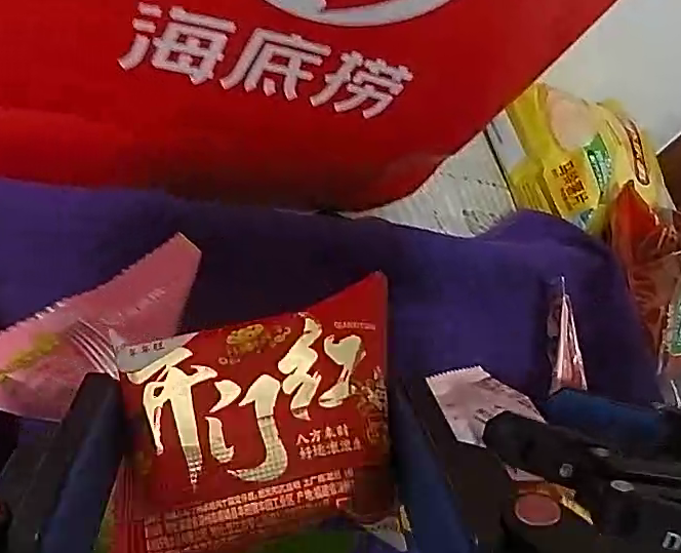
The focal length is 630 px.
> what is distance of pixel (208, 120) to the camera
20.8 centimeters.
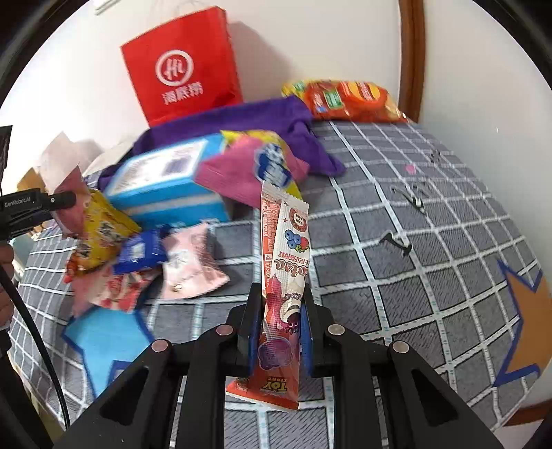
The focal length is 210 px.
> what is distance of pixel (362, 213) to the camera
19.2 centimeters.
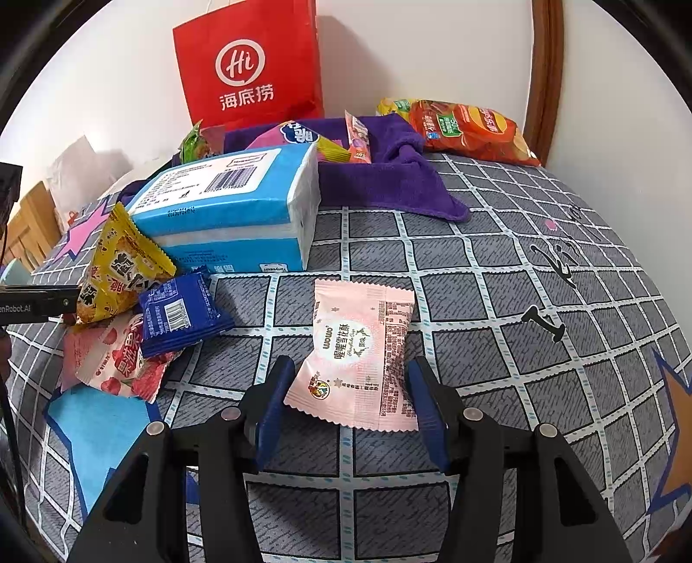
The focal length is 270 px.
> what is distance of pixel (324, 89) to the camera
40.5 centimeters.
